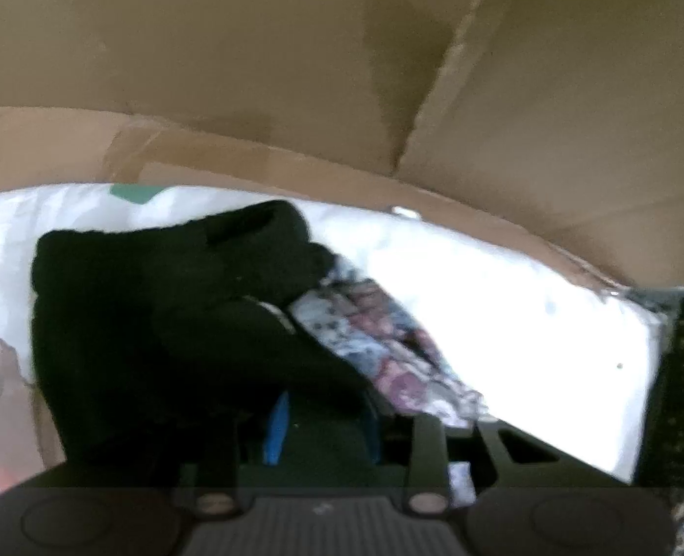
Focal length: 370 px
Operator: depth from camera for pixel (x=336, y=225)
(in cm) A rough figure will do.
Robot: 21
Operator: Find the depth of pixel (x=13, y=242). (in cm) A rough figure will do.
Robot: 17
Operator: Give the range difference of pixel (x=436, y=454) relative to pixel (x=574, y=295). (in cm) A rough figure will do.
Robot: -13
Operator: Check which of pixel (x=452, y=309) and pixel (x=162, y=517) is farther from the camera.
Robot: pixel (x=452, y=309)
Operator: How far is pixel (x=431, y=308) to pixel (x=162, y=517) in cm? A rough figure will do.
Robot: 17
